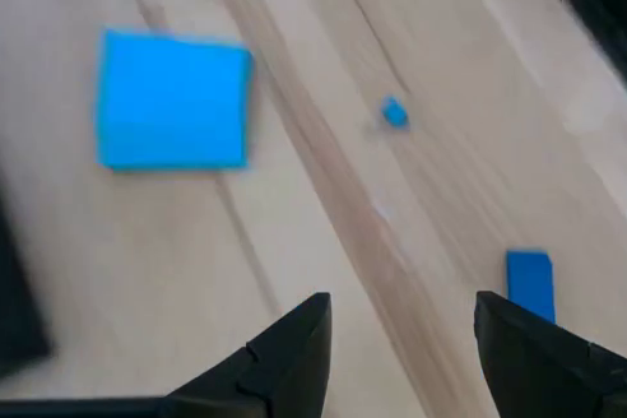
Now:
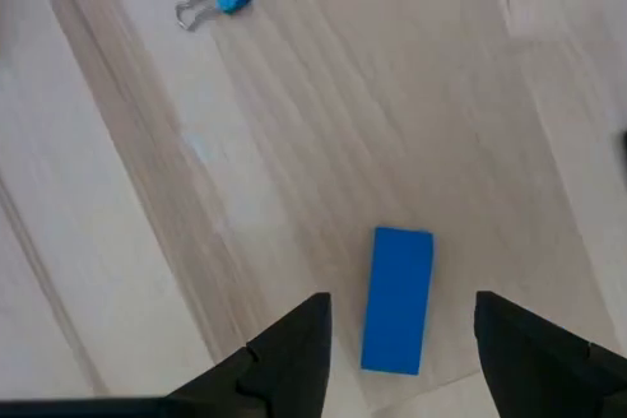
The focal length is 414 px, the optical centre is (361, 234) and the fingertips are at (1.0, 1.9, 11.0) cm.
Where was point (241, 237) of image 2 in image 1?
[416, 267]
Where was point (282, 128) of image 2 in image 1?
[437, 194]
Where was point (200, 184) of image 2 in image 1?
[384, 233]
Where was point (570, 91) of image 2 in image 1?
[614, 159]
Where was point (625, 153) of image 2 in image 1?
out of view
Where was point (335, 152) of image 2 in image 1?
[473, 204]
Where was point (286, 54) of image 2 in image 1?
[436, 152]
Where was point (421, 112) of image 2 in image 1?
[524, 177]
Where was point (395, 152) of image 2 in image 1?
[512, 202]
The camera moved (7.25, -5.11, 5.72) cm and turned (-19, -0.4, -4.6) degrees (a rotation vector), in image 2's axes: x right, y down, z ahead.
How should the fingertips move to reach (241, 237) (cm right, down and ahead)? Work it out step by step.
In image 1: (416, 267)
Lens distortion: small
With the camera's turn undone = (416, 267) rotated by (19, 0.4, 4.6) degrees = (423, 132)
Shift in x = 423 - 241 = 182 px
Pixels from centre = 423 - 361 = 62 px
Depth = (focal length × move right - pixels from centre × move ahead) / shift = (414 × 7.25 - 62 × 5.72) / 182 = (3001.5 - 354.64) / 182 = 2646.86 / 182 = 14.5 cm
Right of the camera = (x - centre x) × depth / focal length = (241 - 361) × 14.5 / 414 = -4.2 cm
Down from the camera = (y - centre y) × depth / focal length = (237 - 234) × 14.5 / 414 = 0.1 cm
Offset = (right, down, depth) - fingertips = (-4.2, 0.1, 14.5) - (1.0, 1.9, 11.0) = (-5.2, -1.8, 3.5) cm
Between the fingers? no
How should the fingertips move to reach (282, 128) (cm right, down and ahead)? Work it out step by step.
In image 1: (437, 194)
Lens distortion: small
With the camera's turn undone = (437, 194) rotated by (19, 0.4, 4.6) degrees = (456, 52)
Shift in x = 456 - 282 = 174 px
Pixels from centre = 456 - 361 = 95 px
Depth = (focal length × move right - pixels from centre × move ahead) / shift = (414 × 7.25 - 95 × 5.72) / 174 = (3001.5 - 543.4) / 174 = 2458.1 / 174 = 14.1 cm
Right of the camera = (x - centre x) × depth / focal length = (282 - 361) × 14.1 / 414 = -2.7 cm
Down from the camera = (y - centre y) × depth / focal length = (128 - 234) × 14.1 / 414 = -3.6 cm
Offset = (right, down, depth) - fingertips = (-2.7, -3.6, 14.1) - (1.0, 1.9, 11.0) = (-3.7, -5.5, 3.1) cm
Between the fingers? no
